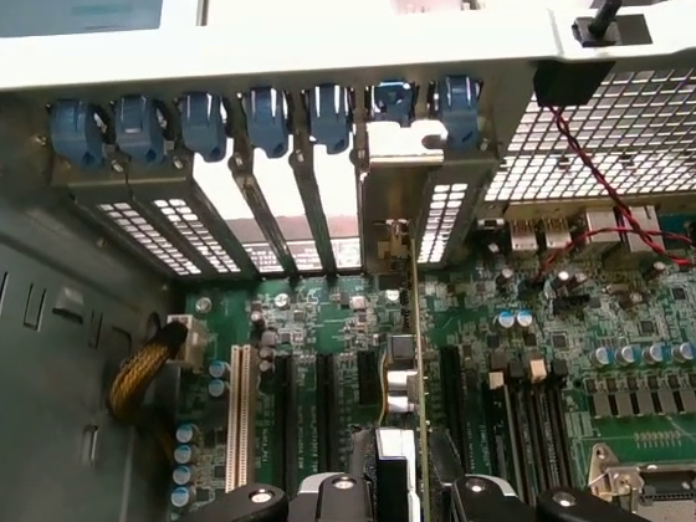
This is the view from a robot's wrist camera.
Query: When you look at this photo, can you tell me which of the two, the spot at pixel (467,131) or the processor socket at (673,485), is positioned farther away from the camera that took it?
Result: the processor socket at (673,485)
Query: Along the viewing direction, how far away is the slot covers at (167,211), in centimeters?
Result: roughly 18.5 cm
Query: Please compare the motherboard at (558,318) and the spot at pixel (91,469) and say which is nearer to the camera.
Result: the spot at pixel (91,469)
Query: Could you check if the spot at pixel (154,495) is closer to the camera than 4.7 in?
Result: nope
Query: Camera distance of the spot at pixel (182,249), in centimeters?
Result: roughly 22.1 cm
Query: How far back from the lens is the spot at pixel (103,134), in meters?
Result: roughly 0.162 m
